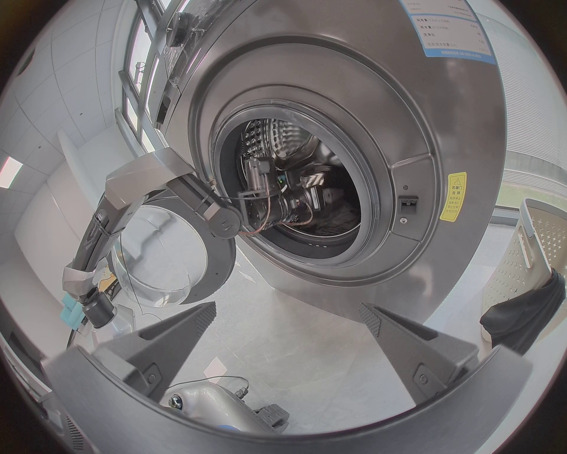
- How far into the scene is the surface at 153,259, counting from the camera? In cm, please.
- around 34.7 cm
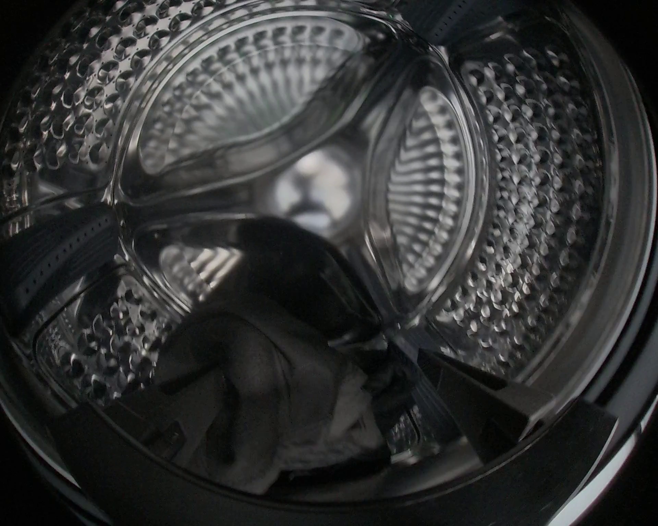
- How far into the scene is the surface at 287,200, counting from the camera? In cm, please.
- around 16.1 cm
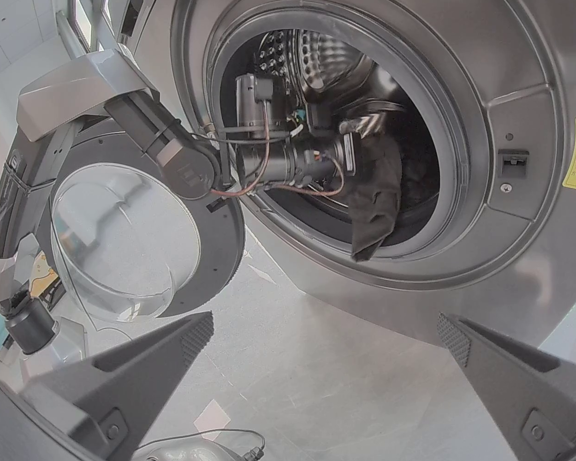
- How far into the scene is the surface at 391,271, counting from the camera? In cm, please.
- around 32.8 cm
